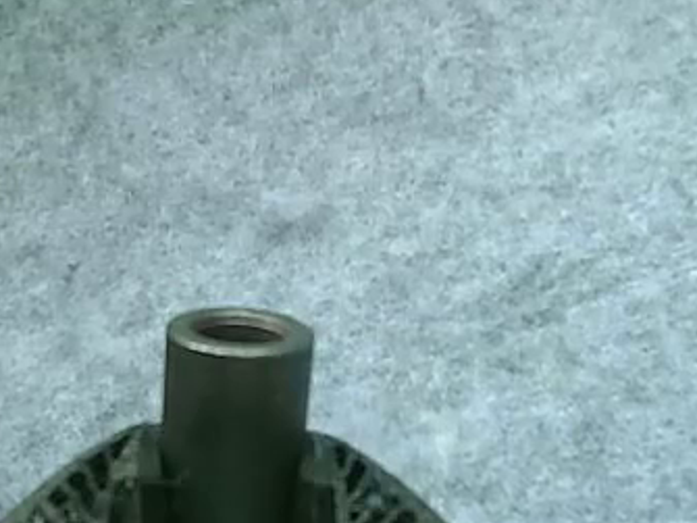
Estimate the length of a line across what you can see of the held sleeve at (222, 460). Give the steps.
Physical size ≈ 1.7 cm
Endpoints: (164, 458), (303, 465)
Apparent size = √((303 - 164)² + (465 - 458)²) = 139 px
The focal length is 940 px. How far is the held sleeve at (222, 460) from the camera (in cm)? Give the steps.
Distance from the camera = focal length × physical size / apparent size = 940 × 1.7 / 139 = 11.5 cm
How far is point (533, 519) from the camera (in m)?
0.169
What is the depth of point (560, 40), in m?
0.208
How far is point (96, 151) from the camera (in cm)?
23.1
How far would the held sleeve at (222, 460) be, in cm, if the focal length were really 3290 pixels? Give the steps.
Distance from the camera = focal length × physical size / apparent size = 3290 × 1.7 / 139 = 40.2 cm
